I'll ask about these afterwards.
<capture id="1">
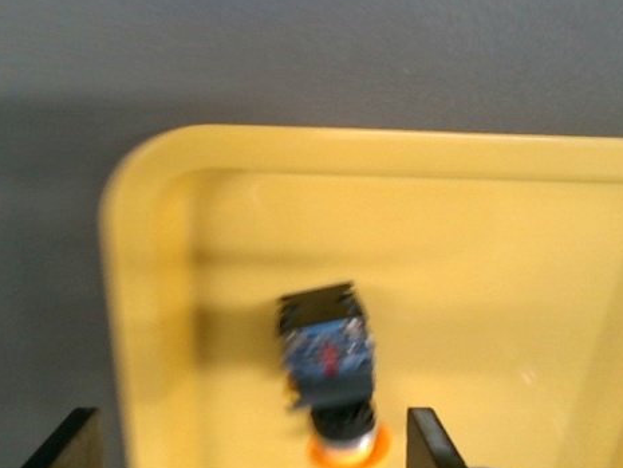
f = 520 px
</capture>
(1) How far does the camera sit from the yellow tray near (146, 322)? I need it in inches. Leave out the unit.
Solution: 7.8
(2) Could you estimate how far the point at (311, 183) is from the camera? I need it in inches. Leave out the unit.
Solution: 8.3
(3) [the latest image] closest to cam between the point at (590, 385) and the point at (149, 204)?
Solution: point at (149, 204)
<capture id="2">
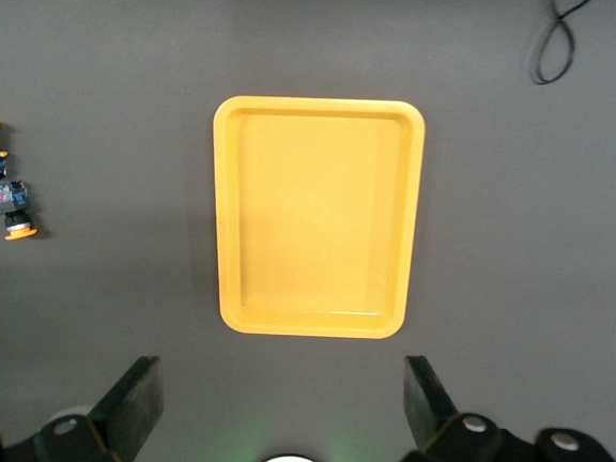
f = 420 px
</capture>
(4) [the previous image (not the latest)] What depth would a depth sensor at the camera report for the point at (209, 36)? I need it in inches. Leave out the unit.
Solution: 7.4
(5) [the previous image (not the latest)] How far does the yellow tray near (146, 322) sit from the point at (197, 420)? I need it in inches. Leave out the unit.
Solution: 2.9
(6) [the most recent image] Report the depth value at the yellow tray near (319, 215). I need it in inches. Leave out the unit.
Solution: 22.9
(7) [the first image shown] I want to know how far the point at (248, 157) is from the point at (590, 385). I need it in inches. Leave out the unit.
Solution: 8.1
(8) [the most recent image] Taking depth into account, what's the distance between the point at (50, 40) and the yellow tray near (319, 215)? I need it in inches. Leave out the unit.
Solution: 16.5
